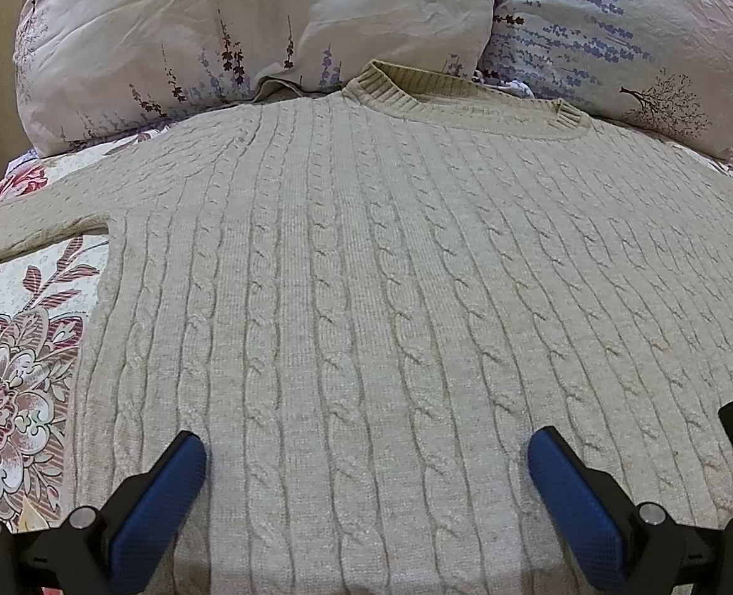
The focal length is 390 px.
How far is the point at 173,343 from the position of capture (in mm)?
141

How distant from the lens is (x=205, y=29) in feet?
1.076

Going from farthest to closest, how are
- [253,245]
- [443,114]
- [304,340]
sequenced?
[443,114] > [253,245] > [304,340]

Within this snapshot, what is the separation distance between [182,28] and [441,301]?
42.7 centimetres

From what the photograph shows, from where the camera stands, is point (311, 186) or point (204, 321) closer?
point (204, 321)

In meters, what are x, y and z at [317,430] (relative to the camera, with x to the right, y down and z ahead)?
(-0.016, 0.042, 0.117)

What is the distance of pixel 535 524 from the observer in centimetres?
9.1

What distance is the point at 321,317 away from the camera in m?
0.149

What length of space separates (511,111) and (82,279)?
375mm

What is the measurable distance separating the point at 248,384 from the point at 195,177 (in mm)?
172

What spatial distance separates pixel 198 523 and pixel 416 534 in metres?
0.066

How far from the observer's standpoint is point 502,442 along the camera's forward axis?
11.1cm

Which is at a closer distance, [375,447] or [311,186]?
[375,447]

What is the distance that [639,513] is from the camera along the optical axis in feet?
0.187

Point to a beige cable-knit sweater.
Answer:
[371, 295]

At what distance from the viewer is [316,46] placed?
13.15 inches

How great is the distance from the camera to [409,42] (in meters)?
0.317

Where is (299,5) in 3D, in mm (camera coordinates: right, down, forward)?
(-67, -299, 305)
